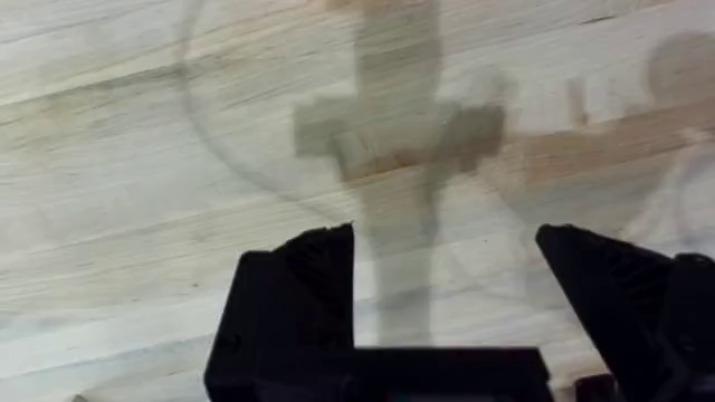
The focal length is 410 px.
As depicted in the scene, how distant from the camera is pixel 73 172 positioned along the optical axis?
0.380m

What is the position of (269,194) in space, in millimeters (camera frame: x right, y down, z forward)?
(-82, -10, 397)

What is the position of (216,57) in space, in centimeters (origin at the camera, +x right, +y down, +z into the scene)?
(-11.8, -12.6, 34.8)

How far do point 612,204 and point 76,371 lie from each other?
0.614 metres

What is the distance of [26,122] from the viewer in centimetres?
36.2

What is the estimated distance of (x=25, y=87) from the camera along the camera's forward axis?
351 millimetres

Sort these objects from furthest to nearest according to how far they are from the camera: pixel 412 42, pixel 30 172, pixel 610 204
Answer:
pixel 610 204, pixel 30 172, pixel 412 42

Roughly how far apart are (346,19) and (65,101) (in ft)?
0.840

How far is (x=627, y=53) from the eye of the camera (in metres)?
0.361

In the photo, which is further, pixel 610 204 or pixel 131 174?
pixel 610 204

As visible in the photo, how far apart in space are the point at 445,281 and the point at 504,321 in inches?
3.57

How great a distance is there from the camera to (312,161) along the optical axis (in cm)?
38.5

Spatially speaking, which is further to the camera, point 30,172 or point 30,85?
point 30,172

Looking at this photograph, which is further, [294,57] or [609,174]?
[609,174]

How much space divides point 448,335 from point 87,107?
43.2 centimetres

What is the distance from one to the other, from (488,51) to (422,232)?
7.10 inches

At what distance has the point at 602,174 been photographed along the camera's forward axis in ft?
1.321

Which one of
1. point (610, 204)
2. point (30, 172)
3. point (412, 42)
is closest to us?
point (412, 42)

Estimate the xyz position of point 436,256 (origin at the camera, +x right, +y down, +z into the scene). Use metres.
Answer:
(0.086, 0.054, 0.429)

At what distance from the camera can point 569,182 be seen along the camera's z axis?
15.91 inches

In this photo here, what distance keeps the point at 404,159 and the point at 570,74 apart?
165 millimetres

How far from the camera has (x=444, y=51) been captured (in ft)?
1.161

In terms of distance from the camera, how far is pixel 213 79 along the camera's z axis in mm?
355
